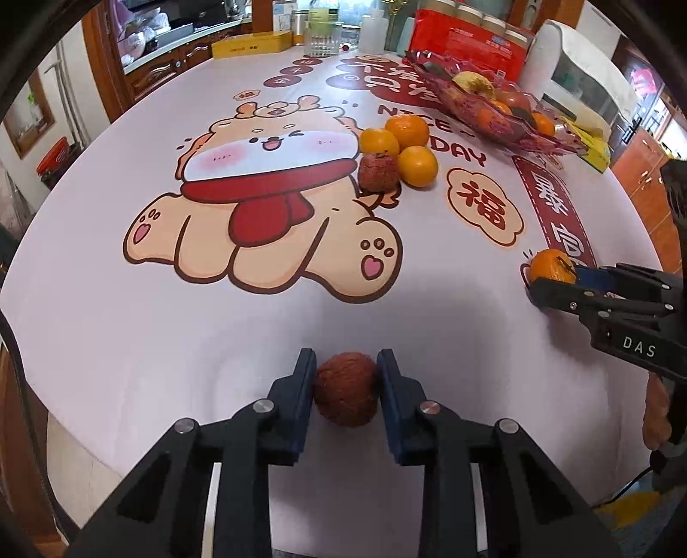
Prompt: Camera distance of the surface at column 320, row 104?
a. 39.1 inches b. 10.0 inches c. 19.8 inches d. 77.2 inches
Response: b

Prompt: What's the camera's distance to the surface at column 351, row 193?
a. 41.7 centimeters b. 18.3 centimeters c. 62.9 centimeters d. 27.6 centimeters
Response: b

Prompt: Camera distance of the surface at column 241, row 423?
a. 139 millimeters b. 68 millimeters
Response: b

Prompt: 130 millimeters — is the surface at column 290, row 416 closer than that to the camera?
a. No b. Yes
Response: b

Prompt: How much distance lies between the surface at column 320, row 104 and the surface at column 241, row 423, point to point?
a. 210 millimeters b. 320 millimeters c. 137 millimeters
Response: b

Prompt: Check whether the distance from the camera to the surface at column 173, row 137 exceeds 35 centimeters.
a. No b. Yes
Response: a

